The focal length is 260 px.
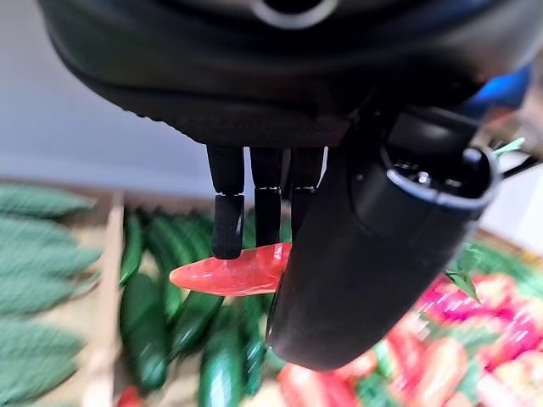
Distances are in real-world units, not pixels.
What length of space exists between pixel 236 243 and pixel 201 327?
0.21m

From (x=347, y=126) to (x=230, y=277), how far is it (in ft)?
0.38

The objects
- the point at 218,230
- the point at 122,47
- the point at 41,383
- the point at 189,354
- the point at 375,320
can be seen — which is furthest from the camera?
the point at 189,354

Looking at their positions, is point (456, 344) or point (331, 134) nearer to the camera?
point (331, 134)

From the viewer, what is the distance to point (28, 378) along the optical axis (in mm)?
208

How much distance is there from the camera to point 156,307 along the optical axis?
318 mm

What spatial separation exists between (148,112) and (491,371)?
1.523 feet

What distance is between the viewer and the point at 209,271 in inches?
6.04

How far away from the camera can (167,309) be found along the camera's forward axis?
1.071ft

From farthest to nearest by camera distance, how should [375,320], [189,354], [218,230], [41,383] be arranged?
[189,354] → [41,383] → [218,230] → [375,320]

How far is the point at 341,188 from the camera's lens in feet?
0.20

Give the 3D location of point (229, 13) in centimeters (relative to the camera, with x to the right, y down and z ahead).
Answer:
(-0.9, -3.1, 3.9)

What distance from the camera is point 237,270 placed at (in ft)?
0.50

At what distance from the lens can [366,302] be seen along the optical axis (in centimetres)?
7.0

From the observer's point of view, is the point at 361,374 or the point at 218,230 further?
the point at 361,374

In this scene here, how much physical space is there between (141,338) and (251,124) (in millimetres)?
300

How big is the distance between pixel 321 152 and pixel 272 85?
79 mm

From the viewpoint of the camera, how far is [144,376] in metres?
0.25

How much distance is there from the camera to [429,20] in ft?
0.13

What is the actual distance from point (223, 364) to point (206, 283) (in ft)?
0.54

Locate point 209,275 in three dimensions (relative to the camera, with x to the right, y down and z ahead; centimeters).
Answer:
(-4.6, 3.8, 15.3)

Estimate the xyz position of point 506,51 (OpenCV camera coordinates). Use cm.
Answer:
(3.8, -2.8, 4.4)

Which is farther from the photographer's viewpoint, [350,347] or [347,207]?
[350,347]
